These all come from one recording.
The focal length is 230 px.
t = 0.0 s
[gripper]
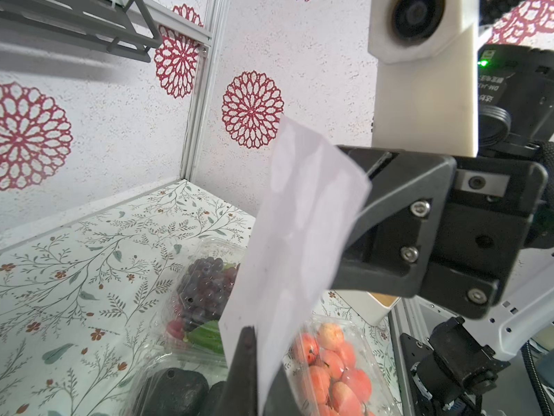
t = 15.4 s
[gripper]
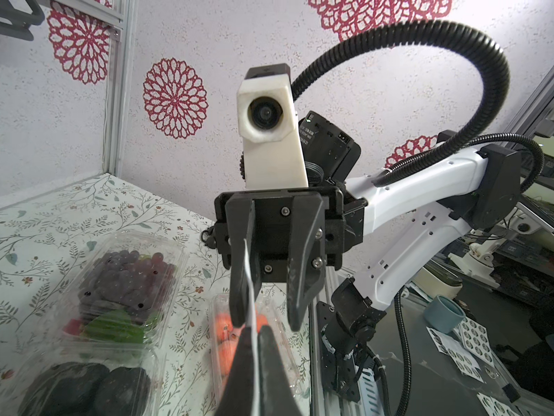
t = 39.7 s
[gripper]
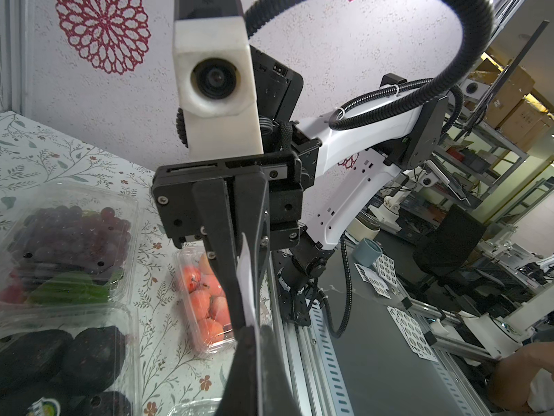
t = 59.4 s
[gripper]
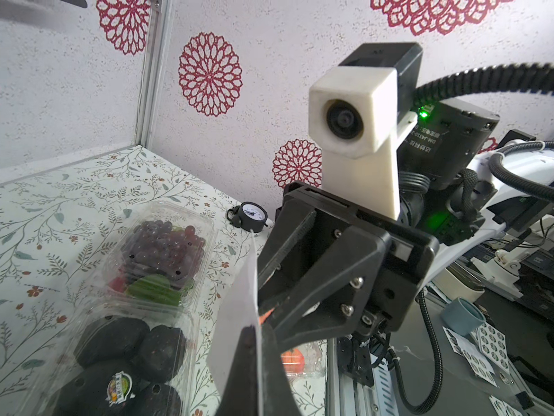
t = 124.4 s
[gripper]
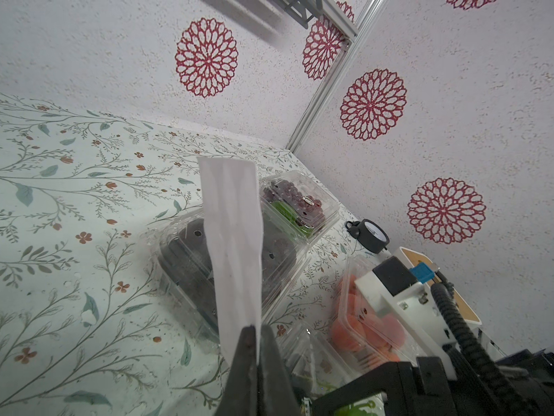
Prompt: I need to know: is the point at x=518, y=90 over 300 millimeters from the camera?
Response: Yes

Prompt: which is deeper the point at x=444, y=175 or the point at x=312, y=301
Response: The point at x=444, y=175

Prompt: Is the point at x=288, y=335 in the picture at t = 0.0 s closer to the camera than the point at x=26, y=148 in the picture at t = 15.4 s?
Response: Yes

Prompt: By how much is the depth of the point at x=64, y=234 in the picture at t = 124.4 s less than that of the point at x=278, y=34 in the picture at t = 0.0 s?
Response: 374 millimeters

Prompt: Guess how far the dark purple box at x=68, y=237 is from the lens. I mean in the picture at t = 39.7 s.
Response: 288 millimeters

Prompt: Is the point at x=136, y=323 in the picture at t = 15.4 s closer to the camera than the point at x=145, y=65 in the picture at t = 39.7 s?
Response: Yes

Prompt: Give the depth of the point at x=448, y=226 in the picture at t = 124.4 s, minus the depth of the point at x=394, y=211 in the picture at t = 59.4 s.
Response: 528 millimeters

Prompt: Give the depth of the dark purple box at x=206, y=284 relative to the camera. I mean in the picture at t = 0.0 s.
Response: 365 millimeters

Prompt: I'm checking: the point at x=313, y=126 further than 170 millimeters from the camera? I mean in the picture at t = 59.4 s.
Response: No

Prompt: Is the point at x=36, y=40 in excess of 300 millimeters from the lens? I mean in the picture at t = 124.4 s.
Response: Yes

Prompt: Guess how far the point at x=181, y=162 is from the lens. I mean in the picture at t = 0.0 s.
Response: 757 millimeters

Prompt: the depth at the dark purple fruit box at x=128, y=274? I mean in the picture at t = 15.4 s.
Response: 364 millimeters

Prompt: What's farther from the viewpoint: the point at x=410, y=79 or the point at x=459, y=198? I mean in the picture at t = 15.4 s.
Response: The point at x=410, y=79

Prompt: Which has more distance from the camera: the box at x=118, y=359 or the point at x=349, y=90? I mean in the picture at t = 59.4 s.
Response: The box at x=118, y=359

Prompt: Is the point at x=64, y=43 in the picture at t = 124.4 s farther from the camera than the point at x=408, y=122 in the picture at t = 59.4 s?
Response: Yes

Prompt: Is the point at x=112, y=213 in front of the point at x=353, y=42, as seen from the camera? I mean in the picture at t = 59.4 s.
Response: Yes

